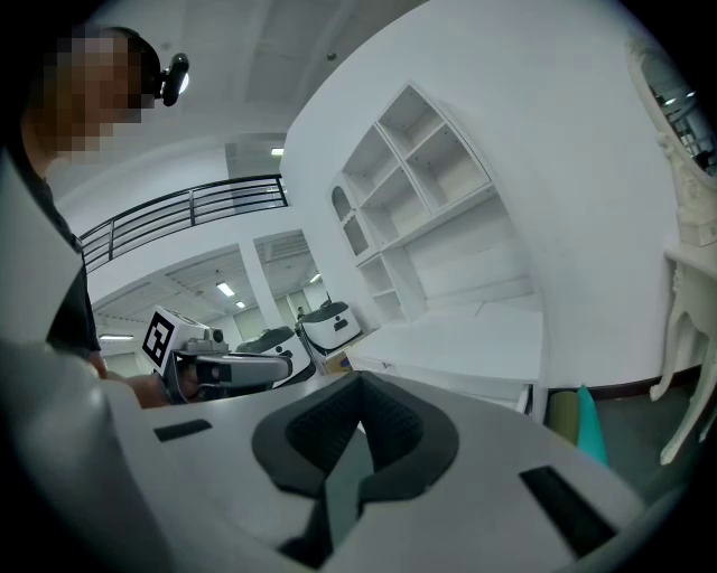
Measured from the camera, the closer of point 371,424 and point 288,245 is point 371,424.
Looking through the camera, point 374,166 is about 108.2 cm away.
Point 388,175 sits 79.5 cm from the camera.
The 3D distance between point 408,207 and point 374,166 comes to 42.4 cm.
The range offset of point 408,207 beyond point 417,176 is 32.0 cm.
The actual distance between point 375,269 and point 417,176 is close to 74.7 cm.
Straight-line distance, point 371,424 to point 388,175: 98.8 cm.
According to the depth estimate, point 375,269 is 132.1 cm from the camera.
